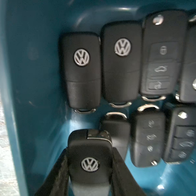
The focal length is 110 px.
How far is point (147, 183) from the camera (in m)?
0.15
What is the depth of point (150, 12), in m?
0.09
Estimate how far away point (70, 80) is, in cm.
9.3
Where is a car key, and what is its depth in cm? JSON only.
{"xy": [90, 163], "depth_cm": 7.6}
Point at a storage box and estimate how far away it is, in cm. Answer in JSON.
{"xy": [38, 85], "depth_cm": 6.7}
